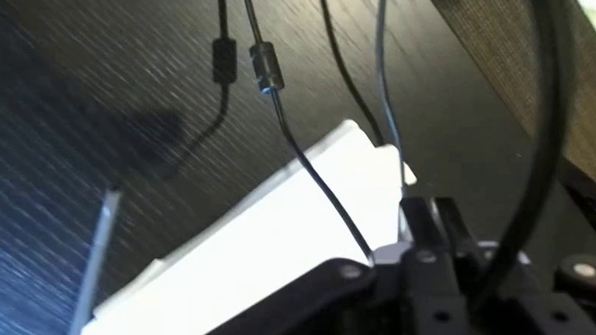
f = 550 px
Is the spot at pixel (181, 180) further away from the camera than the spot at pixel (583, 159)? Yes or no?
No.
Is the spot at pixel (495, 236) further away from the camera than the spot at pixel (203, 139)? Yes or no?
Yes.
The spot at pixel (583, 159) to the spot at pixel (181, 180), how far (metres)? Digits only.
1.211
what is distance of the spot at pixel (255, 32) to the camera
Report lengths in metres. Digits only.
0.327
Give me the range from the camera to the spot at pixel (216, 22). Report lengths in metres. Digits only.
0.322
